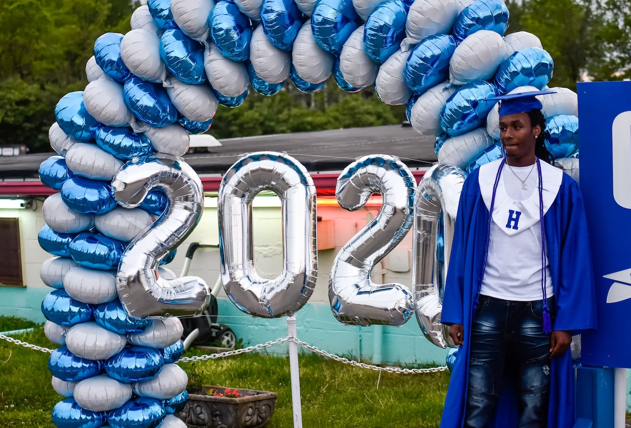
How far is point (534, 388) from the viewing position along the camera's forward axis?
11.1ft

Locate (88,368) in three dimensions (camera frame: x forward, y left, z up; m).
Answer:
(5.25, 1.45, -0.98)

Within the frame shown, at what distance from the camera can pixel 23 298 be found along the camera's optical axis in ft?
36.6

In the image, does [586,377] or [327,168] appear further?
[327,168]

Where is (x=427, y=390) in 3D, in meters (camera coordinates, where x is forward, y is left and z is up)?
(7.16, -0.98, -1.55)

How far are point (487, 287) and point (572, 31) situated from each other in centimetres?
3403

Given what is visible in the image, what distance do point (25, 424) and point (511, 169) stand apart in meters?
4.75

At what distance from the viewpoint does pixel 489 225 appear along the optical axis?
3383 mm

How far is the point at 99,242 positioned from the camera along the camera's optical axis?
16.9 feet

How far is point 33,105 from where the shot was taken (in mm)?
36645

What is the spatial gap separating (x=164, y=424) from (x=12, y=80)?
37.6m

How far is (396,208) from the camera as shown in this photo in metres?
4.43

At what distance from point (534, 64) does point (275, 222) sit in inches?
209

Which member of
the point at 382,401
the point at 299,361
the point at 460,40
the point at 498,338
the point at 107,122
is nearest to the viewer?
the point at 498,338

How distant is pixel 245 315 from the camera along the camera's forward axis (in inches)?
362

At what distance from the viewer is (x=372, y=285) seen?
4.51m

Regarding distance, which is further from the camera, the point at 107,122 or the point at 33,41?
the point at 33,41

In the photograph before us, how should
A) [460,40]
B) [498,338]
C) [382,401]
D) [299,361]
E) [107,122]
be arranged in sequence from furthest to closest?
[299,361] > [382,401] > [107,122] > [460,40] > [498,338]

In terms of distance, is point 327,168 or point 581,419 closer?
point 581,419

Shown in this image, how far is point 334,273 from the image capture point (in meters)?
4.56

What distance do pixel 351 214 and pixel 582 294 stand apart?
18.0ft

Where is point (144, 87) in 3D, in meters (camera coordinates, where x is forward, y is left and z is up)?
(5.01, 1.04, 0.77)

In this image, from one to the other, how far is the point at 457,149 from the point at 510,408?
4.44 ft
